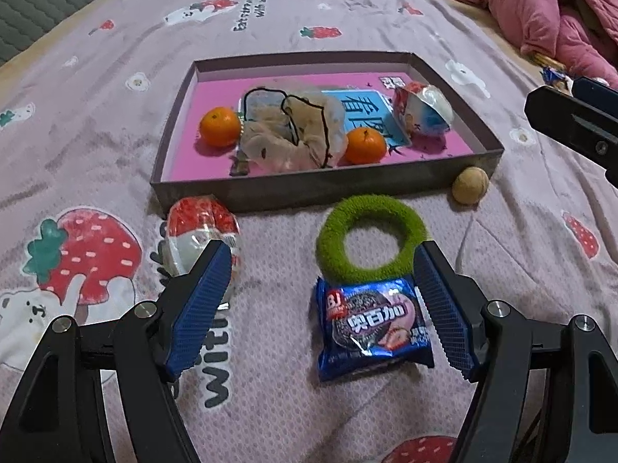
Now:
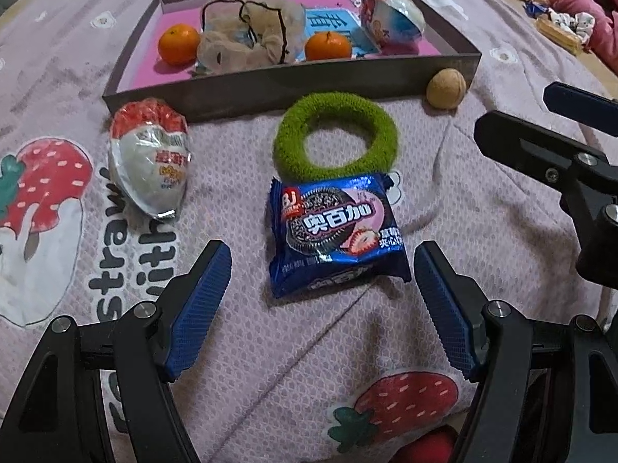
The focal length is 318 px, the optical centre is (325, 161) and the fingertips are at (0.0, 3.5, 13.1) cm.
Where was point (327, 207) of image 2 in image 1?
[367, 308]
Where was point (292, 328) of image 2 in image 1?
[334, 404]
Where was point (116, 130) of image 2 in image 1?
[172, 228]
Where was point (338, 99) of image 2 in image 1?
[375, 203]
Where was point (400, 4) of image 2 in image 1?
[432, 99]
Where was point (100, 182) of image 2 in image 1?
[151, 266]
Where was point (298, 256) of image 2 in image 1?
[343, 350]
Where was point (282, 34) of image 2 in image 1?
[324, 134]
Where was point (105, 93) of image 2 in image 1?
[153, 178]
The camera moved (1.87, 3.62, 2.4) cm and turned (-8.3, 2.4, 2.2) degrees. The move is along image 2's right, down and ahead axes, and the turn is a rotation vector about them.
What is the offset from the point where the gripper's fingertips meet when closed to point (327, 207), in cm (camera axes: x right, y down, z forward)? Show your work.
Same point in image 1: (367, 308)
Lens distortion: too large to triangulate
Depth ≈ 15.7 cm
Right of the camera = (x - centre x) · depth / focal length = (327 - 325) · 15.7 / 318 = 0.1 cm
Down from the camera = (y - centre y) · depth / focal length = (207 - 161) · 15.7 / 318 = 2.3 cm
Offset = (right, down, depth) - fingertips = (0.1, 2.3, 15.7) - (0.0, 3.5, 13.1) = (0.1, -1.2, 2.6) cm
Would closing now pinch that exact spot? no
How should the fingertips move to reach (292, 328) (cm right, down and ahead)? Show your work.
Same point in image 1: (334, 404)
Lens distortion: too large to triangulate
Depth ≈ 13.4 cm
Right of the camera ≈ -1.6 cm
Down from the camera ≈ 7.8 cm
Offset = (right, down, depth) - fingertips = (-1.6, 7.8, 13.4) - (0.0, 3.5, 13.1) = (-1.6, 4.3, 0.3) cm
Would closing now pinch that exact spot? no
